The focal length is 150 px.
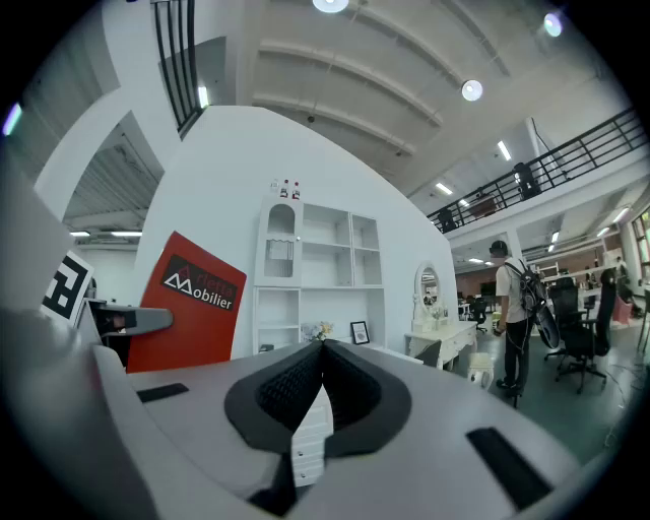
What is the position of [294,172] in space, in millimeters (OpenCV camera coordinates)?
(-297, -863, 1303)

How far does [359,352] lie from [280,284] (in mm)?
893

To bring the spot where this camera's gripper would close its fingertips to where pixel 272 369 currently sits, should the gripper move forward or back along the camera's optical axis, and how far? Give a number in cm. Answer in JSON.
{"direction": "back", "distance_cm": 4.1}

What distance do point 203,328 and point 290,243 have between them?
84.0 centimetres

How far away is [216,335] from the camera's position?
226 millimetres

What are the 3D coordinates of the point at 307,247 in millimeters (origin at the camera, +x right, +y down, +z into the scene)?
(-140, -124, 1162)

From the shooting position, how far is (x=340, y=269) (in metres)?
1.32

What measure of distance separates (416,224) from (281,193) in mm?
1899

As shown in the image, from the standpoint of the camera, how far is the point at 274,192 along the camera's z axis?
3.692 ft

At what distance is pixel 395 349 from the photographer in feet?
4.59

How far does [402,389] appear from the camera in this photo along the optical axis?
0.158ft

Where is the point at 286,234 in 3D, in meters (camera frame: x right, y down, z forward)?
(-0.262, -0.200, 1.011)

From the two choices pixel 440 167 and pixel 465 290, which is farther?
pixel 465 290

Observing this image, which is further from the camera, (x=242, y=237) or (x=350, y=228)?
(x=350, y=228)

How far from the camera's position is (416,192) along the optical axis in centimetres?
518.5

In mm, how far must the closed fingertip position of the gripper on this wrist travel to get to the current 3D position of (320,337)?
972

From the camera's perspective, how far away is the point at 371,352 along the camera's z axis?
0.275 ft

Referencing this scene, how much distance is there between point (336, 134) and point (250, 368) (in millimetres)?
5490

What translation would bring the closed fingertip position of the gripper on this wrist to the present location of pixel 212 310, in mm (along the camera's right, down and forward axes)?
(-192, 30, 122)

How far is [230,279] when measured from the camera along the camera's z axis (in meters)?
0.27

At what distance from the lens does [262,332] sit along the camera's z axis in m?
0.98

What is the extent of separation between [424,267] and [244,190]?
7.013 feet

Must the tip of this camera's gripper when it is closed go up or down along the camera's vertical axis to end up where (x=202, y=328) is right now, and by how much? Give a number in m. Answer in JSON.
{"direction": "down", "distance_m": 0.056}

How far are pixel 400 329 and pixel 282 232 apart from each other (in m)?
1.51

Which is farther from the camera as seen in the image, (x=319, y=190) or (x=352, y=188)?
(x=352, y=188)

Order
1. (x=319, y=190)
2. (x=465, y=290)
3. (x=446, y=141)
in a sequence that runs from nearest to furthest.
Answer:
(x=319, y=190), (x=446, y=141), (x=465, y=290)

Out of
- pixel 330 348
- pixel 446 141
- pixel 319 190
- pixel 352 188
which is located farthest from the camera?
pixel 446 141
